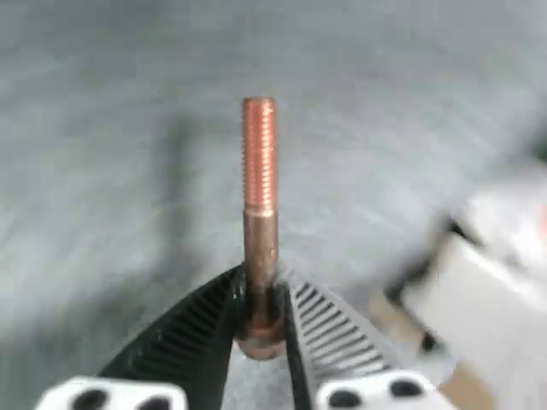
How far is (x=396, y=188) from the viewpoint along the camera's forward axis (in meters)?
0.165

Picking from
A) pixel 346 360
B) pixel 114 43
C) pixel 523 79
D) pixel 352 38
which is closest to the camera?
pixel 346 360

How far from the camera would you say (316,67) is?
0.125 m

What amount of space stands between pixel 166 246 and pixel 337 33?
9.3 centimetres

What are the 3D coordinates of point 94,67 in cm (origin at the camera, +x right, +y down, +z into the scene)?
(-4.9, -3.7, 10.5)

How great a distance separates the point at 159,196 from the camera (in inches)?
5.13

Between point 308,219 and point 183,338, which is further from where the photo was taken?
point 308,219

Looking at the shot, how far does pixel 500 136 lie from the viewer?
0.169 meters

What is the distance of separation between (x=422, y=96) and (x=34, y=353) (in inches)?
6.87

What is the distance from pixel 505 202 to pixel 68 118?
19.2cm

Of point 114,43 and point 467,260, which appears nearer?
point 114,43

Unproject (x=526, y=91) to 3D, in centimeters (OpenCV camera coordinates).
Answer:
(10.4, -4.6, 15.9)

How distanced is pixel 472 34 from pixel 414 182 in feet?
0.196

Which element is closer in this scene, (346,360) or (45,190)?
(346,360)

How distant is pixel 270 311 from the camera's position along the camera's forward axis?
0.122 m

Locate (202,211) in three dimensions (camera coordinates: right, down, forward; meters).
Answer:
(-0.026, 0.003, 0.139)

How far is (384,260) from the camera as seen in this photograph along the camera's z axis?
0.618 ft

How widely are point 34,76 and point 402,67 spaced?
0.373 ft

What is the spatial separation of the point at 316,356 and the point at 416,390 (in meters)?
0.021

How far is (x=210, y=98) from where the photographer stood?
119 millimetres

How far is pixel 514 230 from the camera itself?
0.633 feet

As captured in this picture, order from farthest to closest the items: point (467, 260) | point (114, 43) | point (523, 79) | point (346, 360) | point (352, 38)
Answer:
1. point (467, 260)
2. point (523, 79)
3. point (352, 38)
4. point (114, 43)
5. point (346, 360)

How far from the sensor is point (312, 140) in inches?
5.48
